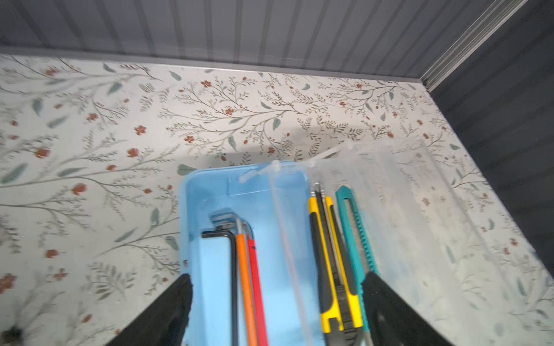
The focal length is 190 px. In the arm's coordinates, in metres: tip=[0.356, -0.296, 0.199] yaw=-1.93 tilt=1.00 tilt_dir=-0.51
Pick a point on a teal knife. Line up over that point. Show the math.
Teal knife: at (357, 227)
Where the gripper would land: (243, 289)
Offset right in the image ≈ 0.124 m
Offset up in the image ≈ 0.059 m
Image right, in the arm's axes = (cos(yaw), sin(yaw)) = (cos(-1.93), sin(-1.93)) = (-0.352, -0.936)
Image up, in the arm's axes = (-sin(yaw), cos(yaw)) = (0.936, -0.352)
Move = offset right × image right + offset up × image up = 0.124 × (-0.352, -0.936) + 0.059 × (0.936, -0.352) = (0.012, -0.137) m
Target = tip + move = (0.356, -0.296) + (0.012, -0.137) = (0.368, -0.433) m
Length of the move = √(0.012² + (-0.137)²) = 0.138 m
Lined up before moving (within 0.02 m)? 0.138 ≥ 0.02, so no
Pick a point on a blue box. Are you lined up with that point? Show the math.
Blue box: at (209, 192)
Where the gripper would land: (243, 289)
Offset right in the image ≈ -0.056 m
Offset up in the image ≈ 0.109 m
Image right, in the arm's axes = (cos(yaw), sin(yaw)) = (cos(-1.93), sin(-1.93)) = (-0.352, -0.936)
Image up, in the arm's axes = (-sin(yaw), cos(yaw)) = (0.936, -0.352)
Move = offset right × image right + offset up × image up = -0.056 × (-0.352, -0.936) + 0.109 × (0.936, -0.352) = (0.122, 0.014) m
Target = tip + move = (0.356, -0.296) + (0.122, 0.014) = (0.478, -0.282) m
Length of the move = √(0.122² + 0.014²) = 0.123 m
Lined up (within 0.02 m)? 0.123 ≥ 0.02, so no
